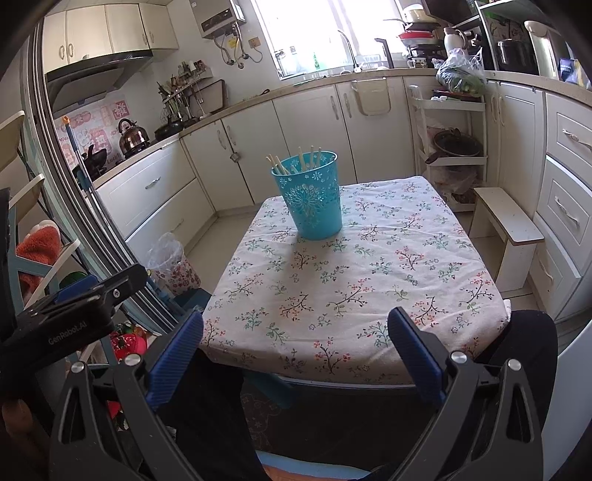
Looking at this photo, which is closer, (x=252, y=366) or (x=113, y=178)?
(x=252, y=366)

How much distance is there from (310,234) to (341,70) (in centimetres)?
157.3

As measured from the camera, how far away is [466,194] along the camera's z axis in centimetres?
93.4

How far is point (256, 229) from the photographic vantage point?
0.586 m

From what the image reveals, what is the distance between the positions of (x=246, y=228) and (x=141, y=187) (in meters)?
0.764

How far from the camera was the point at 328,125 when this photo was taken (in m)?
1.137

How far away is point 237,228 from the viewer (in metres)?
1.567

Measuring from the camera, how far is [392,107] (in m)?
0.966

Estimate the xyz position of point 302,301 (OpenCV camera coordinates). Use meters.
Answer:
(0.011, 0.087, 0.362)

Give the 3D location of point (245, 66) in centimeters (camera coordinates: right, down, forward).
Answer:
(-41.3, -147.2, 137.9)

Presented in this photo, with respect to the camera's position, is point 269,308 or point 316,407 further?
point 316,407

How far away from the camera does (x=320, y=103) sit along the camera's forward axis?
1.058m

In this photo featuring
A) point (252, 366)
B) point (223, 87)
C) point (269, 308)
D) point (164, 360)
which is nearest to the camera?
point (164, 360)

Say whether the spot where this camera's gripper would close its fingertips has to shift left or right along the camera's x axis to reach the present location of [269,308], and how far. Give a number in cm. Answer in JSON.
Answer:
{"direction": "left", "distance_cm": 4.4}

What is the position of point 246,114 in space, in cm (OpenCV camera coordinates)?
(-29.7, -81.1, 118.5)

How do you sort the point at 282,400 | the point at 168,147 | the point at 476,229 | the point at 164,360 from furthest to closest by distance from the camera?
the point at 168,147 > the point at 476,229 > the point at 282,400 > the point at 164,360

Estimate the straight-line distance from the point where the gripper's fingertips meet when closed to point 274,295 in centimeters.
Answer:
26.5

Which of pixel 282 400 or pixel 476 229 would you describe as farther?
pixel 476 229

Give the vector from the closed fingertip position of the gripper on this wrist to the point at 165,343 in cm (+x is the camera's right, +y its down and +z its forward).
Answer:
(-5.7, 0.4, -5.0)

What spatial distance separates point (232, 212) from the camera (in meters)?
1.720

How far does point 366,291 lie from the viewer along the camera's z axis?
0.339 metres

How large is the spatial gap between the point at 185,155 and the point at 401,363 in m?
1.733

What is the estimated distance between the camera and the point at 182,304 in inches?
41.78

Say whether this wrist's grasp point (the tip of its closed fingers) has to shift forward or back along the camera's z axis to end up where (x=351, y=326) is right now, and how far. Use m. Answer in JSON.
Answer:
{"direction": "forward", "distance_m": 0.168}

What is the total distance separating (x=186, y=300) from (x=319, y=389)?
81.7 cm

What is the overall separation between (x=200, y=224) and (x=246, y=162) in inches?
22.79

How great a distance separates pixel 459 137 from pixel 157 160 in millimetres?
1773
